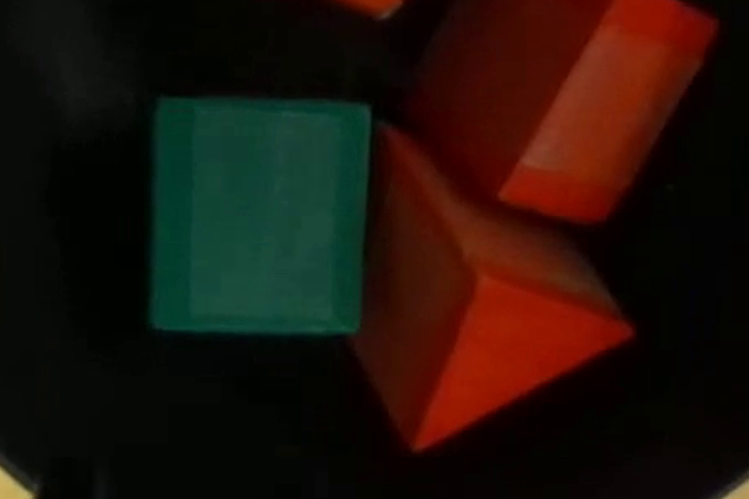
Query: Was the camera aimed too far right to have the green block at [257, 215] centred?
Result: Yes
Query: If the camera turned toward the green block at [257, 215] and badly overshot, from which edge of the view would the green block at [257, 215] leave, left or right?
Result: Right
